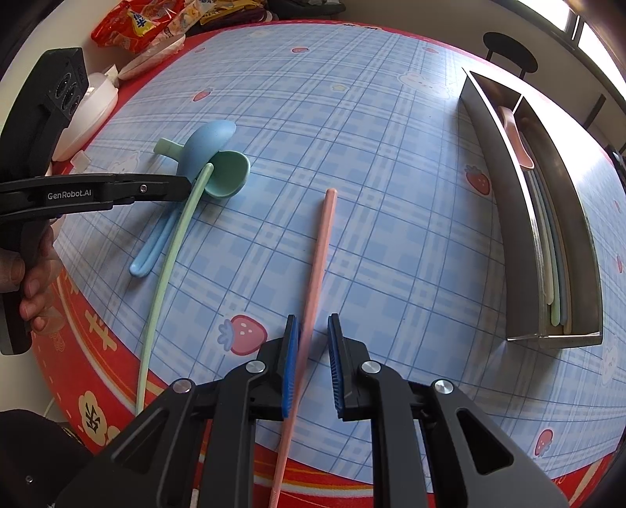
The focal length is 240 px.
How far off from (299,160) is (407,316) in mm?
135

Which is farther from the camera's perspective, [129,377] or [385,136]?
[385,136]

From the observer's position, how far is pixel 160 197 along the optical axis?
0.464 feet

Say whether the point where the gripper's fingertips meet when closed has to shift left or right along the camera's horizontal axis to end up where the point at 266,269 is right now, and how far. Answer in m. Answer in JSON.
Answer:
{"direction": "left", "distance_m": 0.029}

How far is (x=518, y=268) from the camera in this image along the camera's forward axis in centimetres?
11.3

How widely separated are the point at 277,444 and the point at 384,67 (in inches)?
15.29

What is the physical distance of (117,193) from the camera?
0.345ft

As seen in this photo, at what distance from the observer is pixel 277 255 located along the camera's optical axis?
5.86 inches

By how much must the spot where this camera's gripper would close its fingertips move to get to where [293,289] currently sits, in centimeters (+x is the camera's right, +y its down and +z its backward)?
(-1.2, -1.9, -1.2)

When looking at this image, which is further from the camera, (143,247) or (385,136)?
(385,136)

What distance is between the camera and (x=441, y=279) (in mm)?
134

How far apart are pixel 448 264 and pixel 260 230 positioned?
0.410 ft

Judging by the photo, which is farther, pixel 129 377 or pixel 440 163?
pixel 440 163

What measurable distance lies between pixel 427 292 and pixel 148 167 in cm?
27.3

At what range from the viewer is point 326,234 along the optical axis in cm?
14.7

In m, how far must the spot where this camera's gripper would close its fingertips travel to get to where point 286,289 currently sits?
0.03

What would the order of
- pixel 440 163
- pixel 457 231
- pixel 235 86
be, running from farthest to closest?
pixel 235 86 > pixel 440 163 > pixel 457 231

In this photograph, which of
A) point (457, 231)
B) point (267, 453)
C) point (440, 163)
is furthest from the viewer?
point (440, 163)

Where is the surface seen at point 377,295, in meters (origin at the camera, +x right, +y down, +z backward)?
(0.038, 0.021, -0.135)

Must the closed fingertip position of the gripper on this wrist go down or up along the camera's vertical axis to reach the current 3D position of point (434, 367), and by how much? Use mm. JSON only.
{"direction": "down", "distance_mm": 26}

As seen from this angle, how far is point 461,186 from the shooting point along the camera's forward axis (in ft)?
0.51

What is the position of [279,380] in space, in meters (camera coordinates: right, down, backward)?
(-0.011, 0.042, -0.076)

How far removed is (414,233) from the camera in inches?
5.74

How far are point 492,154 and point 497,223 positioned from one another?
2.46 inches

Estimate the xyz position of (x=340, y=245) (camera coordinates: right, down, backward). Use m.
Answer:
(0.018, -0.009, -0.147)

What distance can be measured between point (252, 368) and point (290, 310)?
6.0 cm

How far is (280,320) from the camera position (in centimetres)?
13.5
